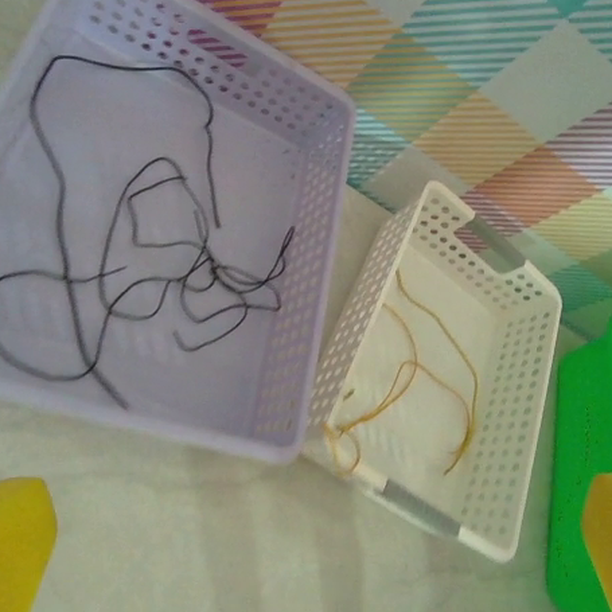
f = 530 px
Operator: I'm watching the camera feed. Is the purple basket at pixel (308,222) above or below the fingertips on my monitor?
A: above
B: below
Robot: A: above
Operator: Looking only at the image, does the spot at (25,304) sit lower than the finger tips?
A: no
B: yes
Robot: A: no
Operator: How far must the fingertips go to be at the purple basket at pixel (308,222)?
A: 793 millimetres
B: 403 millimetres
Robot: B: 403 millimetres
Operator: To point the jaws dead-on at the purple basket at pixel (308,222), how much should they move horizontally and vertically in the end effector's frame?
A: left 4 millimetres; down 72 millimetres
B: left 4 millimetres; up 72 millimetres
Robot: A: left 4 millimetres; down 72 millimetres
